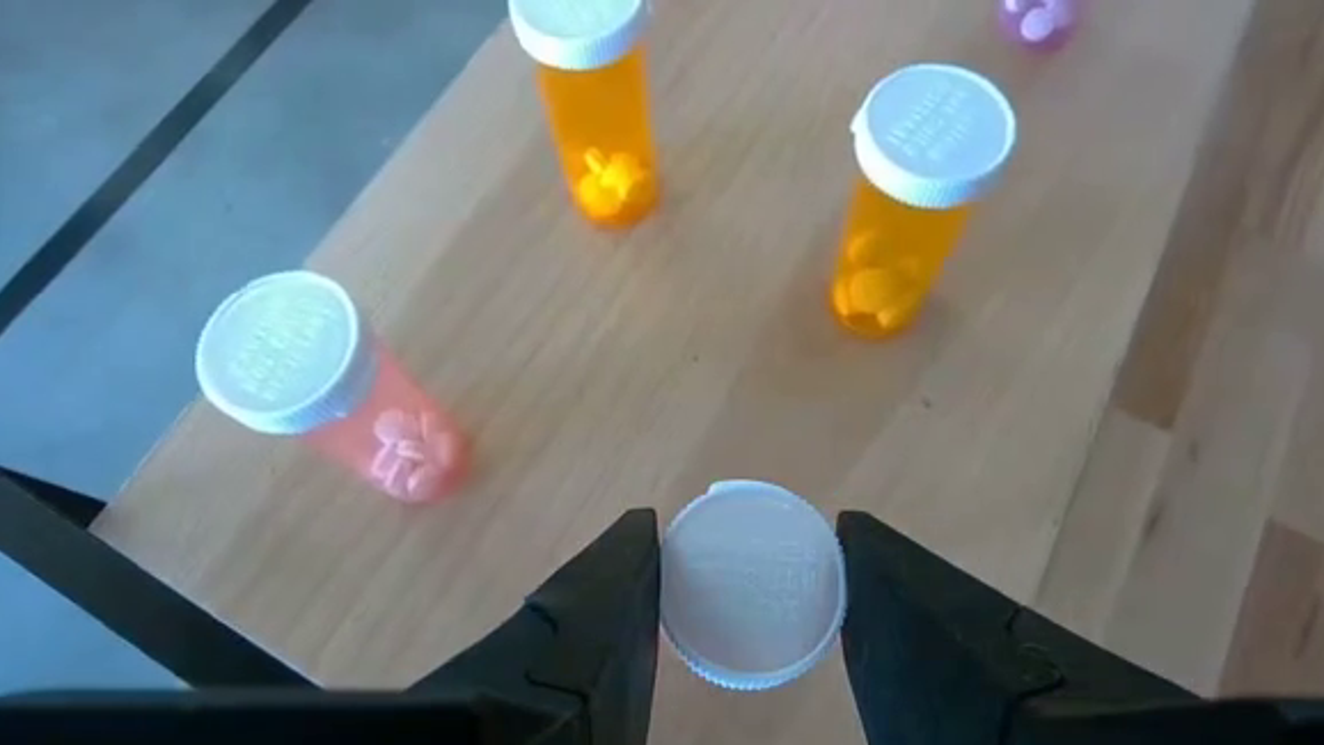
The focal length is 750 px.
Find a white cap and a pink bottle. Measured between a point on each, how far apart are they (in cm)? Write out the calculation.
White cap: pixel (750, 546), depth ≈ 10.2 cm
Pink bottle: pixel (303, 377), depth ≈ 11.3 cm
Offset across the image ≈ 7.2 cm
Depth offset = 11.3 − 10.2 = 1.1 cm
Distance = √(offset across the image² + depth offset²) = √(7.2² + 1.1²) = 7.3 cm
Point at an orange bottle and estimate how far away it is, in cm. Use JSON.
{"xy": [933, 127], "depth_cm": 12.7}
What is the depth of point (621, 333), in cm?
18.3
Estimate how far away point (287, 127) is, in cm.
148.7
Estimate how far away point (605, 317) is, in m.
0.185
